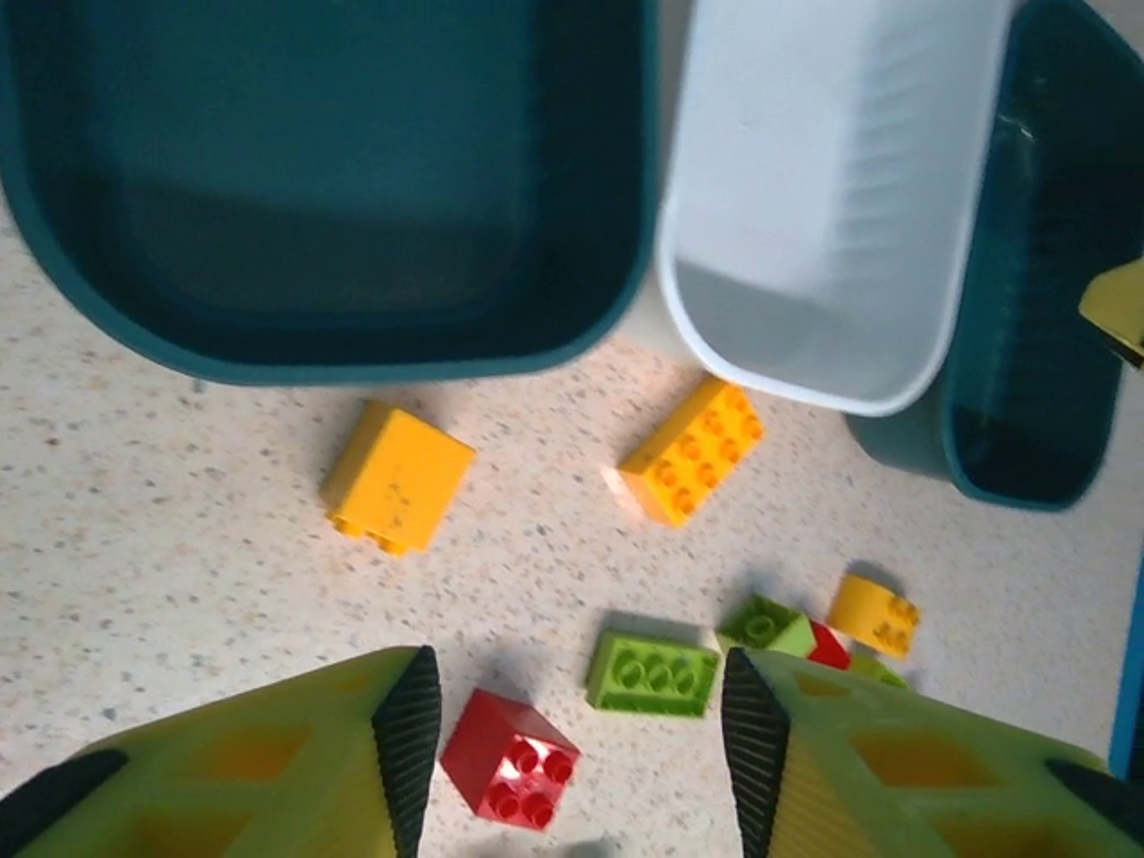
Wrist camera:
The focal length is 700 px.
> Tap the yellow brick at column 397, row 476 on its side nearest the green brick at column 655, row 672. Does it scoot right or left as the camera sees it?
Left
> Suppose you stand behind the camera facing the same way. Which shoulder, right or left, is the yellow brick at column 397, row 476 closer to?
Left
